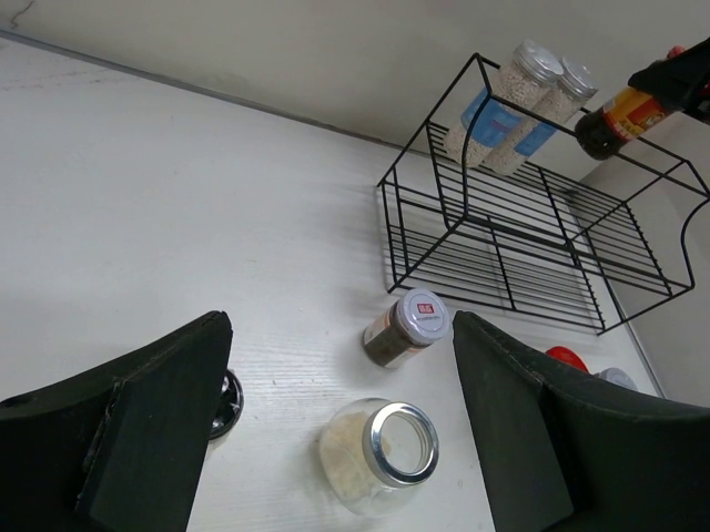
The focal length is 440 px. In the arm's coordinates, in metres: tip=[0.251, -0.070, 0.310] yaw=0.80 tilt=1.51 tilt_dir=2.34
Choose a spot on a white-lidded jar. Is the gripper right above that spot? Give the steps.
White-lidded jar: pixel (534, 69)
Going straight down, the gripper lands at: (200, 473)
Offset right in the image ≈ 0.225 m
Offset up in the image ≈ 0.365 m
Image right, in the arm's axes = (cos(yaw), sin(yaw)) = (cos(0.80), sin(0.80)) = (0.697, 0.717)
Image up, in the arm's axes = (-sin(yaw), cos(yaw)) = (-0.717, 0.697)
Move = offset right * image right + offset up * image up = 0.225 * (0.697, 0.717) + 0.365 * (-0.717, 0.697) = (-0.105, 0.416) m
Target = tip + move = (0.251, -0.070) + (-0.105, 0.416) = (0.146, 0.346) m
Length of the move = sqrt((-0.105)^2 + 0.416^2) = 0.429 m
Lined up (within 0.02 m)? 0.429 >= 0.02, so no
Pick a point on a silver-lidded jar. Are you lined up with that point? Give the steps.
Silver-lidded jar: pixel (415, 321)
Going straight down, the gripper lands at: (200, 473)
Offset right in the image ≈ 0.173 m
Offset up in the image ≈ 0.142 m
Image right, in the arm's axes = (cos(yaw), sin(yaw)) = (cos(0.80), sin(0.80)) = (0.697, 0.717)
Image up, in the arm's axes = (-sin(yaw), cos(yaw)) = (-0.717, 0.697)
Move = offset right * image right + offset up * image up = 0.173 * (0.697, 0.717) + 0.142 * (-0.717, 0.697) = (0.019, 0.223) m
Target = tip + move = (0.251, -0.070) + (0.019, 0.223) = (0.270, 0.153) m
Length of the move = sqrt(0.019^2 + 0.223^2) = 0.224 m
Lined up (within 0.02 m)? 0.224 >= 0.02, so no
